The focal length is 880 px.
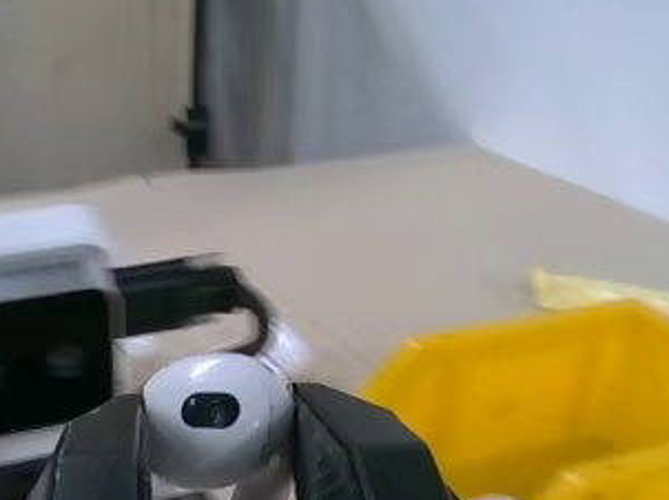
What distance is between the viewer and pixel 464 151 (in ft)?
3.306

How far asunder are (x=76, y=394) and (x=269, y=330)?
0.197 feet

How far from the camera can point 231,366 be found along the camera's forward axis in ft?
0.316

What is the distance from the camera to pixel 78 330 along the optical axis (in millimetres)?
185

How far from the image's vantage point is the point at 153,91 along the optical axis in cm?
116.9

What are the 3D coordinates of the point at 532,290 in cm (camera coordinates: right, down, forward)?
(14.3, 3.2, 67.7)

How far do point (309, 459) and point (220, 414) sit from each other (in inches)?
0.49

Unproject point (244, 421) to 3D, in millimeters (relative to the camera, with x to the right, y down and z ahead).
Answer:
(-10, 19, 94)

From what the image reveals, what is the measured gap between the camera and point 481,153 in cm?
101.2

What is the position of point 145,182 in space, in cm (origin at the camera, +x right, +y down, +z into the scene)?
(-17.8, -6.4, 82.0)

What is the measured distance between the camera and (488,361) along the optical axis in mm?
436

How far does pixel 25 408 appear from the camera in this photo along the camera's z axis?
0.623ft

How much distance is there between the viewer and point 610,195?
902 mm

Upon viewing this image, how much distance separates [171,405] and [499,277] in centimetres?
62.0

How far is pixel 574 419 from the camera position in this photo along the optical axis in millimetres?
479

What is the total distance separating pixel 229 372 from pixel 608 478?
10.62 inches
